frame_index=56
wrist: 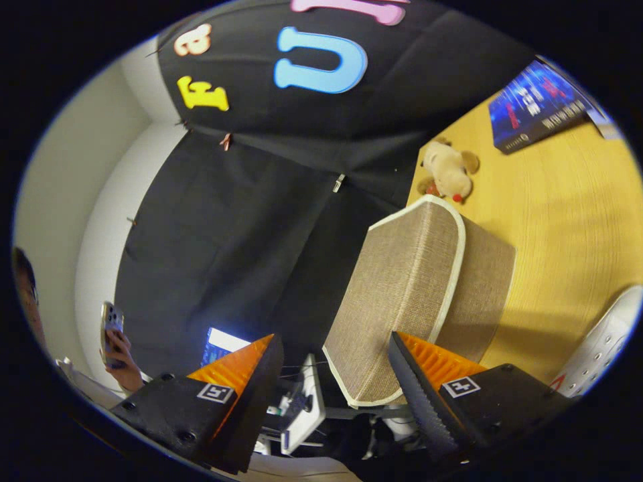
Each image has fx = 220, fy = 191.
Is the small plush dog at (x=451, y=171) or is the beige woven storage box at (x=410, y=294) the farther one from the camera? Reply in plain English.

The small plush dog is the farther one.

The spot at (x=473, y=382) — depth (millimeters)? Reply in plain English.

53 mm.

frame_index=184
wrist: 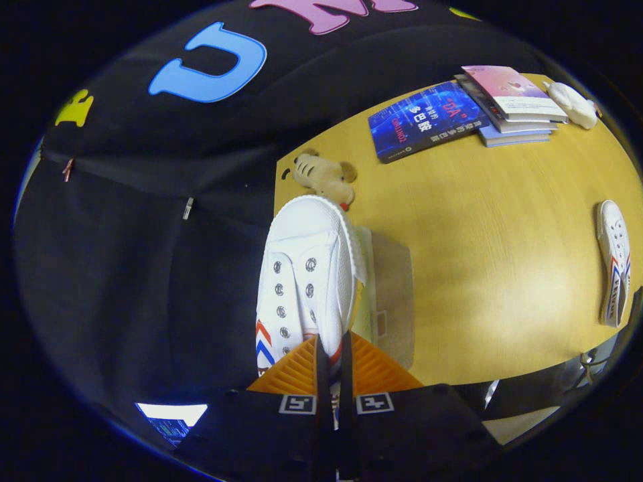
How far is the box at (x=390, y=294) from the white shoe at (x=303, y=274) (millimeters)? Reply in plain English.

Estimated: 186 mm.

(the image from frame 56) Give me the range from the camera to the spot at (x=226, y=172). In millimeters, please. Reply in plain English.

1079 mm, roughly.

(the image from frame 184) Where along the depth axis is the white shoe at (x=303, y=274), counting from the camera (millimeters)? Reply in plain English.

148 mm or so.

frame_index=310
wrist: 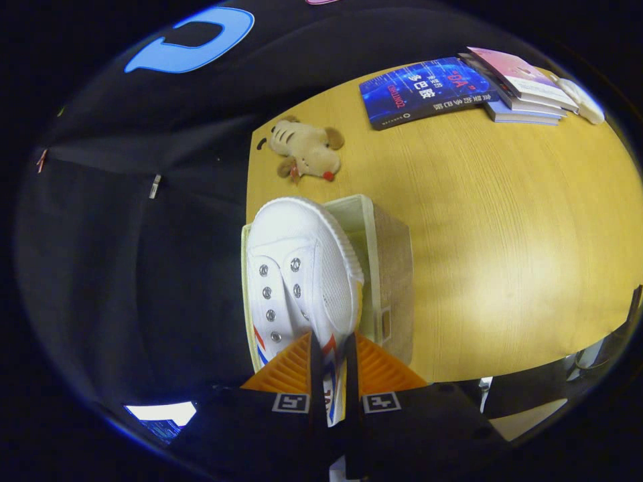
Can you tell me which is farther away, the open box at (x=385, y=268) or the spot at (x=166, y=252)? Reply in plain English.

It's the spot at (x=166, y=252).

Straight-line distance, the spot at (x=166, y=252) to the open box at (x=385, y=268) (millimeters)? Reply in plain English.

~801 mm

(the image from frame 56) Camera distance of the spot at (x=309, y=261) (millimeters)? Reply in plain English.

Its depth is about 1025 mm.

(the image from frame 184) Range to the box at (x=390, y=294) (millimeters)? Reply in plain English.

Its depth is about 287 mm.

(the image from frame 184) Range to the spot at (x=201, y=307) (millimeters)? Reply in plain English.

About 766 mm.

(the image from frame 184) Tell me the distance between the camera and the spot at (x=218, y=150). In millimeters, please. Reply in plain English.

It's 749 mm away.

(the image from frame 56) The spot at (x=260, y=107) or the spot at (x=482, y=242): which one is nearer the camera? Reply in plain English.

It looks like the spot at (x=482, y=242) is nearer.

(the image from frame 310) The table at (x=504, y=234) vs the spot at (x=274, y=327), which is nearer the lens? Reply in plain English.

Going with the spot at (x=274, y=327).

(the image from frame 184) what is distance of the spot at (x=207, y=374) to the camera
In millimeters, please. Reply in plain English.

Depth: 670 mm.

